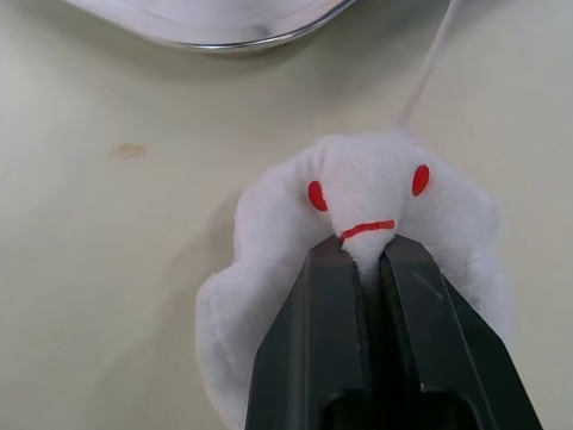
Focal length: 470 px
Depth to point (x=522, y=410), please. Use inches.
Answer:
2.2 in
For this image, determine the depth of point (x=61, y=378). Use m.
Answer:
0.110 m
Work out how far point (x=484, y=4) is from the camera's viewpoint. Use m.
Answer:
0.196 m
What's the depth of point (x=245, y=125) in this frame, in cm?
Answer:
15.7 cm
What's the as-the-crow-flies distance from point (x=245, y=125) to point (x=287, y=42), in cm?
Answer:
4.9 cm
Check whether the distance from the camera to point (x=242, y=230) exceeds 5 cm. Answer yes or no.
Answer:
yes
